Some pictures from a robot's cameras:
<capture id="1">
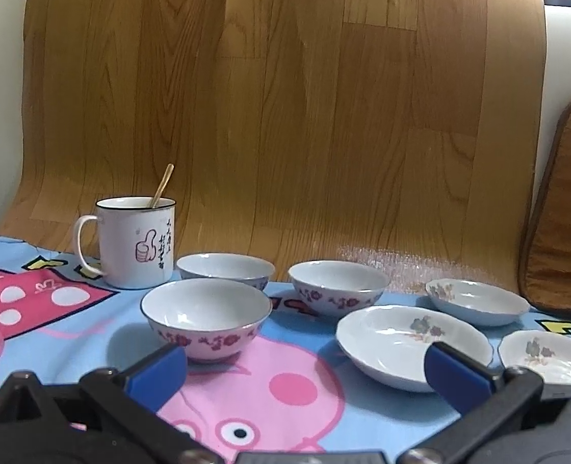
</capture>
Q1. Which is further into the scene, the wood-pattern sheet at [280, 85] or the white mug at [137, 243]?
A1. The wood-pattern sheet

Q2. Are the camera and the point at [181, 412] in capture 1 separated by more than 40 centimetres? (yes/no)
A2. No

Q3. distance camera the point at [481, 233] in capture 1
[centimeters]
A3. 43.8 centimetres

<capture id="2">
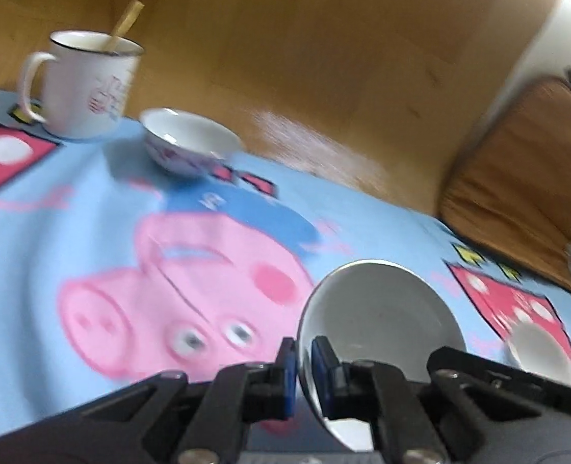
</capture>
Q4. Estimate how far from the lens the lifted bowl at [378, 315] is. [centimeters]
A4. 16.7 centimetres

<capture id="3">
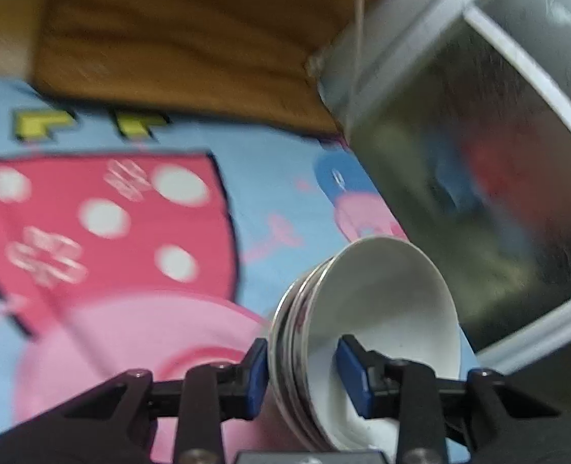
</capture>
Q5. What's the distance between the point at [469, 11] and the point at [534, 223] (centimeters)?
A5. 30.3 centimetres

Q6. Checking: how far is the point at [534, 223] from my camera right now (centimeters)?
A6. 40.8 centimetres

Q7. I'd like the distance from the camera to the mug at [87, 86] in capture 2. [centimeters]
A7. 26.9 centimetres

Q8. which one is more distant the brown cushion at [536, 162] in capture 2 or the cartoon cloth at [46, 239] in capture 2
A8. The brown cushion

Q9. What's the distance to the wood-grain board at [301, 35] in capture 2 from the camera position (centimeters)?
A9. 38.9 centimetres

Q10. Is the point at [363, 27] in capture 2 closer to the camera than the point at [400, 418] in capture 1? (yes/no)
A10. No

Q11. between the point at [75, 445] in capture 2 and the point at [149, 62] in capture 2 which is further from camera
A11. The point at [149, 62] in capture 2

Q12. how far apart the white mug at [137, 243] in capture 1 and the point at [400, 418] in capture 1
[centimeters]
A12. 28.4 centimetres

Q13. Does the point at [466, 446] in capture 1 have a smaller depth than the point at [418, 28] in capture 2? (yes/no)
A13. Yes

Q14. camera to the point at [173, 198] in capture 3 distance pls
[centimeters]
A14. 26.0 centimetres

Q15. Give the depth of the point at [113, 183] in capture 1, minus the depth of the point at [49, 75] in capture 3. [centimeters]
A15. 23.2 centimetres

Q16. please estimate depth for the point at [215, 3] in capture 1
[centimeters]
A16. 41.5 centimetres

